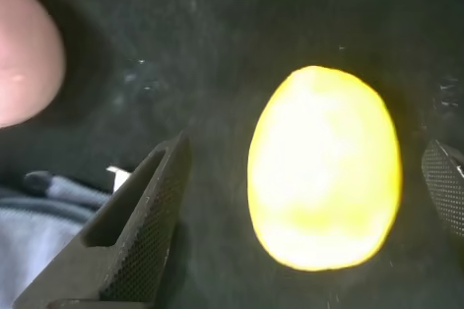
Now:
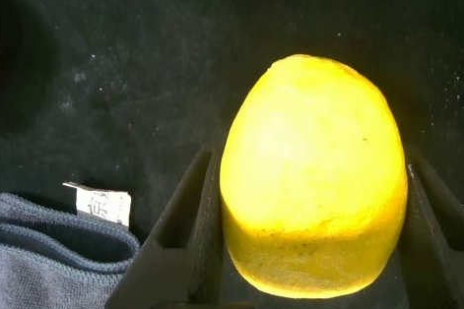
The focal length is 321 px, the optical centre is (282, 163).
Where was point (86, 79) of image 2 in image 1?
[135, 79]
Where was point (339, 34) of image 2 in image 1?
[342, 48]
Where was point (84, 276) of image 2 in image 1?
hidden
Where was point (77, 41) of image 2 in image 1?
[130, 50]
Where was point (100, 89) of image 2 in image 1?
[146, 88]
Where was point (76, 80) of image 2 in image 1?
[127, 80]
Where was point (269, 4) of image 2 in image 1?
[286, 22]
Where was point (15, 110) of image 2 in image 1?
[74, 105]
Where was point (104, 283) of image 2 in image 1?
hidden
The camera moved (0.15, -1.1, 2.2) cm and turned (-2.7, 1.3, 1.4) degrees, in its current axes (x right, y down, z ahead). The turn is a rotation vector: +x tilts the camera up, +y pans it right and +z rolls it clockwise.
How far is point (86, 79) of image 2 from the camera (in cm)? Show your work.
Match in image 1: (135, 79)
Lens distortion: small
With the camera's turn undone = (135, 79) rotated by (2.7, -1.3, -1.4) degrees = (122, 65)
Disparity in x = 122 - 86 = 36 px
Pixels from centre = 122 - 282 = -160 px
Depth = (focal length * move right - pixels from centre * move ahead) / disparity = (321 * 0.15 - (-160) * 2.2) / 36 = (48.15 - (-352)) / 36 = 400.15 / 36 = 11.1 cm
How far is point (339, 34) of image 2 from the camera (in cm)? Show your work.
Match in image 1: (342, 48)
Lens distortion: small
With the camera's turn undone = (342, 48) rotated by (2.7, -1.3, -1.4) degrees = (332, 30)
Disparity in x = 332 - 339 = -7 px, too small to triangulate
Estimated depth: about 10.7 cm
